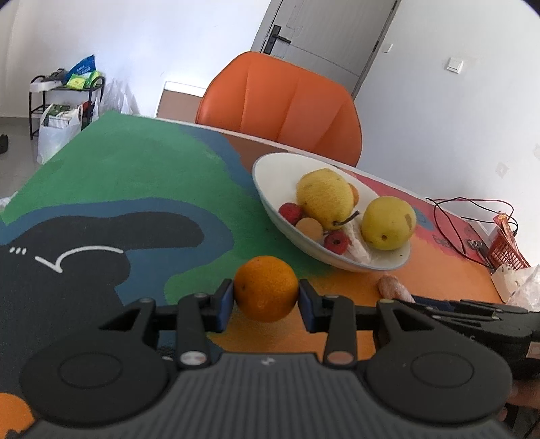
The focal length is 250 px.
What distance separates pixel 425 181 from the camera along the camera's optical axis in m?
1.039

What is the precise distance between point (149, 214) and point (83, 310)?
10.7cm

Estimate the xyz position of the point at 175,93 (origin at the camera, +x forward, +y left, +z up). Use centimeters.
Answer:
(144.0, 61.6, 88.5)

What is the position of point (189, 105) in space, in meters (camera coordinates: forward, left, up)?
(1.499, 0.520, 0.806)

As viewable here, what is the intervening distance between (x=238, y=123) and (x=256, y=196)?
42.3 centimetres

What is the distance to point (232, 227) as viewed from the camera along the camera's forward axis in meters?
0.236

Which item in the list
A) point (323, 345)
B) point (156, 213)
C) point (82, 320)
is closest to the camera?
point (82, 320)

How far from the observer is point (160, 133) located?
1.104 ft

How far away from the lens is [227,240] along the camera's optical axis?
22.0 centimetres

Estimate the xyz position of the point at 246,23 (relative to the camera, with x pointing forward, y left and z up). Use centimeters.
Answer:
(126.6, 13.6, 134.1)

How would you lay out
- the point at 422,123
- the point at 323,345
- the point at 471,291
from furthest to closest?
the point at 422,123 → the point at 471,291 → the point at 323,345

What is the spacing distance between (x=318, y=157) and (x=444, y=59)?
1209 mm

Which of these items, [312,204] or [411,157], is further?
[411,157]

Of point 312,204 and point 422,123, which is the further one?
point 422,123

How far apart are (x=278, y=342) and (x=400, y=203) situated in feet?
0.626

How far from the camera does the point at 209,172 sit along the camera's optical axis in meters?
0.296

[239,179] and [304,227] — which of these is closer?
[304,227]

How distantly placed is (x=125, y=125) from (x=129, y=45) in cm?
156.9

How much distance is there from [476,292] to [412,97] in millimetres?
1271

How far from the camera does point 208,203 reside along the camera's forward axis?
25.0cm

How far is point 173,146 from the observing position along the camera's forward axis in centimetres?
31.7

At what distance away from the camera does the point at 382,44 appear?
137.9 cm

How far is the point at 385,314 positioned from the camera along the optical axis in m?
0.084
